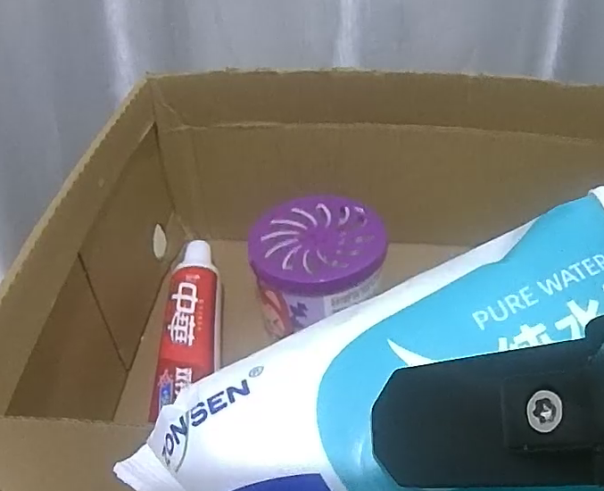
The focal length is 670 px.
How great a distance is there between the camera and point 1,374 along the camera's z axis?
0.827ft

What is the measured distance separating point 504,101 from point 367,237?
0.116m

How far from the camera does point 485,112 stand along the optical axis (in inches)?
14.96

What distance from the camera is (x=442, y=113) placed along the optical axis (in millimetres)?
388

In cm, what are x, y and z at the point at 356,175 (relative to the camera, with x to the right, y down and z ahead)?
(3.3, -4.4, 42.2)

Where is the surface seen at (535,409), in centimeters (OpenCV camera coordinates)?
(2.9, 2.0, 7.8)

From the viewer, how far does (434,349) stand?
0.385ft

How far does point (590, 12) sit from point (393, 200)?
0.802 feet

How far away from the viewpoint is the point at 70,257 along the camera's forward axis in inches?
12.38

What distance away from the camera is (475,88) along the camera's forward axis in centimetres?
37.5

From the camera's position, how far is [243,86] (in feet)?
1.335

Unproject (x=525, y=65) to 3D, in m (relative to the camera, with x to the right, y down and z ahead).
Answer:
(0.177, -0.155, 0.536)

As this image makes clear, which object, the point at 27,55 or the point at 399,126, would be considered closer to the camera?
the point at 399,126

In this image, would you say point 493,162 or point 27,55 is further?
point 27,55

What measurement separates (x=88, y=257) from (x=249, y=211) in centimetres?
13.7

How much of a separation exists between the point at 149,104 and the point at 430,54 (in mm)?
250

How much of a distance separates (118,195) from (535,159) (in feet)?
0.778

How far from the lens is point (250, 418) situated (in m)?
0.122

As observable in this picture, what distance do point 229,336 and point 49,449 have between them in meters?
0.179

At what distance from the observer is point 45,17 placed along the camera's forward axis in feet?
1.831
